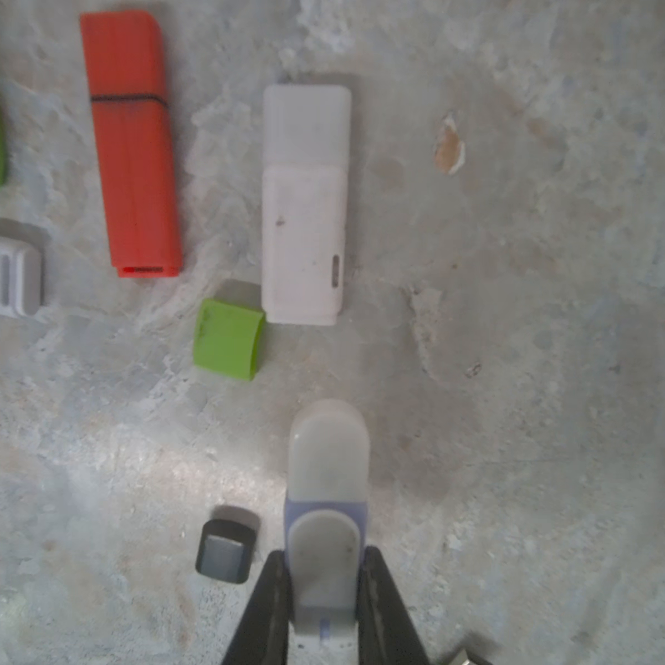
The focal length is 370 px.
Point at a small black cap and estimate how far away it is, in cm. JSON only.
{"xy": [229, 538], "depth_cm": 11.9}
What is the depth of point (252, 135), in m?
0.100
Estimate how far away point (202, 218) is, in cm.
10.5
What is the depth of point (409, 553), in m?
0.123
